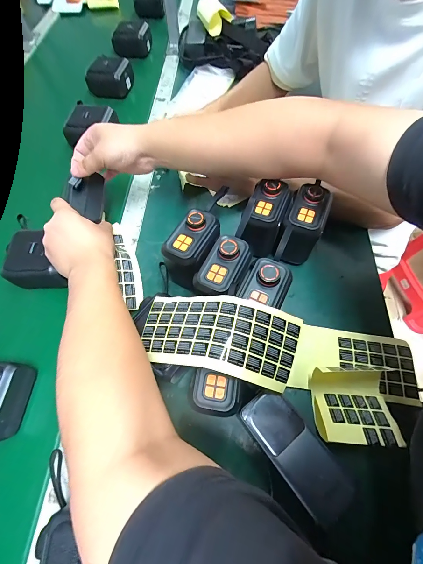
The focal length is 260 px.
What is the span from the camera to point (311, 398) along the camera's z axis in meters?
0.34

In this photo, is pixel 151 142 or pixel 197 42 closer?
pixel 151 142

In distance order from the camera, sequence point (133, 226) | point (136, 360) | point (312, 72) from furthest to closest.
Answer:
point (312, 72) > point (133, 226) > point (136, 360)

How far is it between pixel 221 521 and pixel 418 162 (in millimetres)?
293

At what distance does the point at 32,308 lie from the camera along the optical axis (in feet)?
1.36

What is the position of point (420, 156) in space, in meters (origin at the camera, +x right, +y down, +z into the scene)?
(0.177, -0.106, 0.223)

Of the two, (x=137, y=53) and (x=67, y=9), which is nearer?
(x=137, y=53)

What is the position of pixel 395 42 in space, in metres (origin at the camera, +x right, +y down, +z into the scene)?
(0.244, -0.318, 0.351)

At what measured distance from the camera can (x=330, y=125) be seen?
0.932 ft

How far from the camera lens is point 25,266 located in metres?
0.39

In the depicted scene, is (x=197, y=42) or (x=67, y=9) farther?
(x=67, y=9)

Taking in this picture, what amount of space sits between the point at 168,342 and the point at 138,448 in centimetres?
13.5

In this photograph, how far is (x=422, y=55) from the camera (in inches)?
12.99

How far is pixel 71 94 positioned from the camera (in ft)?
3.36

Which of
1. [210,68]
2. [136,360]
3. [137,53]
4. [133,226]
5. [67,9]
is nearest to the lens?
[136,360]

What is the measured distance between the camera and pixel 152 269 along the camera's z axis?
44.0 cm

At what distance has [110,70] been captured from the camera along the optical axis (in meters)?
0.63

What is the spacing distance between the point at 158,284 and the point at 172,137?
0.21 m

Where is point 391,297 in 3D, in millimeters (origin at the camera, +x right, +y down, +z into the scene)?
(799, 69, 1168)

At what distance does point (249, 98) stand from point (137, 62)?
0.41 meters

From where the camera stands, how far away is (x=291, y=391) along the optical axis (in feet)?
1.13

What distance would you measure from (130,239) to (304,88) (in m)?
0.50

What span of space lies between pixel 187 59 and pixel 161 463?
0.86 meters
